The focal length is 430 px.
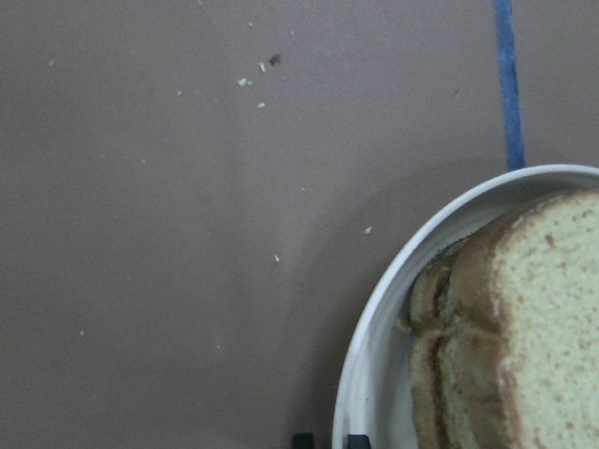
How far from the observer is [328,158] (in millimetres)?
178

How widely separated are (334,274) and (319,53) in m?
0.09

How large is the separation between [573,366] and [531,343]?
0.051 ft

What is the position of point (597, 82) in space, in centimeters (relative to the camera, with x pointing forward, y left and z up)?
(21.4, -14.8, 7.1)

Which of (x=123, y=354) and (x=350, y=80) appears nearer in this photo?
(x=123, y=354)

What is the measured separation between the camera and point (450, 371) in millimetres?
143

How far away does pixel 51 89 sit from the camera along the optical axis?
0.507 feet

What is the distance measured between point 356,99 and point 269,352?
0.11 m

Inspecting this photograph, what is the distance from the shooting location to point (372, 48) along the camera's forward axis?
185mm

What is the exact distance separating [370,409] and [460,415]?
38 millimetres

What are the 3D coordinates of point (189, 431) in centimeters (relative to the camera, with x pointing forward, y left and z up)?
(15.9, 4.0, -7.5)

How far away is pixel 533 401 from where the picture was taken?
124 mm

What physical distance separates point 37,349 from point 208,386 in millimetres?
60

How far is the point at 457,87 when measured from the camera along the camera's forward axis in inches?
7.65

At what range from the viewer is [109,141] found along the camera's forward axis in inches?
6.23

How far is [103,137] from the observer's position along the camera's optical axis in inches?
6.21

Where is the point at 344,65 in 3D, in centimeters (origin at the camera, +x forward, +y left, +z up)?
(18.2, -1.9, 6.7)

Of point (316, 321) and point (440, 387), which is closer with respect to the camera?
point (440, 387)

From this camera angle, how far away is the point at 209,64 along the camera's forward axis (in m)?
0.17

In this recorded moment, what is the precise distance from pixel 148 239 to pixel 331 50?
0.349ft

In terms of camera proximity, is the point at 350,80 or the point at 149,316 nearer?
the point at 149,316
